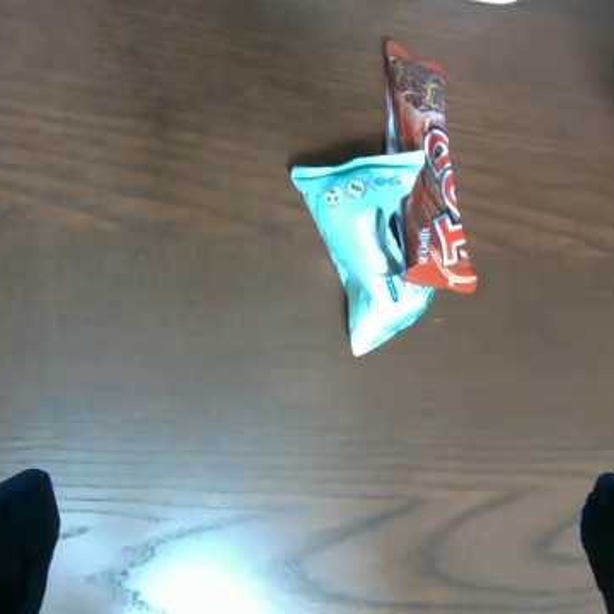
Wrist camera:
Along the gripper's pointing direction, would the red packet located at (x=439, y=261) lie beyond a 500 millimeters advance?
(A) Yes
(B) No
(B) No
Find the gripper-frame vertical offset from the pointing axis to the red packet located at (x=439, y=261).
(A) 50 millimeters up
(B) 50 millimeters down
(B) 50 millimeters down
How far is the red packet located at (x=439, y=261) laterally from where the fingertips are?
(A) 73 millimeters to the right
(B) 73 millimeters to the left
(A) 73 millimeters to the right
